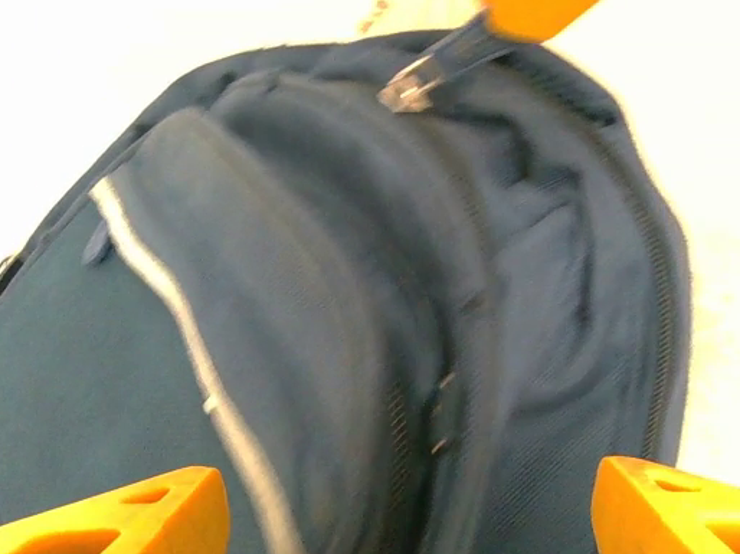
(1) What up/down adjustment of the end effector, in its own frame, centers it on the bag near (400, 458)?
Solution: Down: 2.4 cm.
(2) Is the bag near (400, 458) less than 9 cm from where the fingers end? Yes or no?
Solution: Yes.
